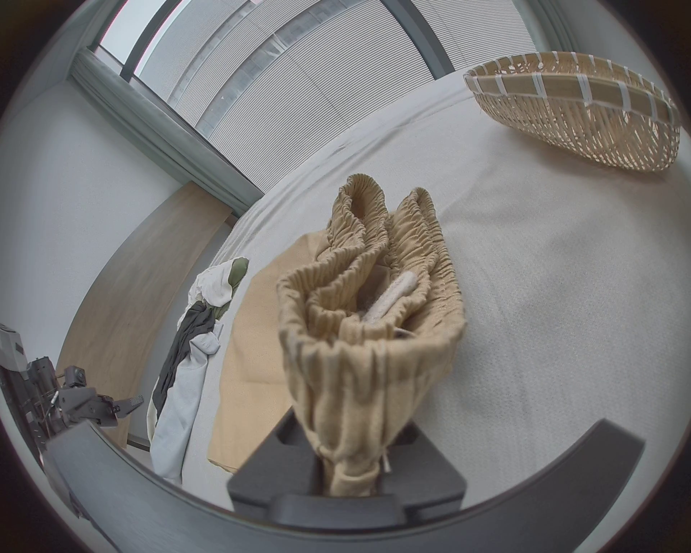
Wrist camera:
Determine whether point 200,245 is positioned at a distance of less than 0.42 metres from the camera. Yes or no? No
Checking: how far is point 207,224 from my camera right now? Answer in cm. 101.3 centimetres
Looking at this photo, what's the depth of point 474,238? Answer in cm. 11.5 centimetres
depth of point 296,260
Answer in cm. 19.2 centimetres
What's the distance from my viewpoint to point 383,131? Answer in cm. 37.4 centimetres
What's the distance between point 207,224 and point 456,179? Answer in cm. 133.5 centimetres
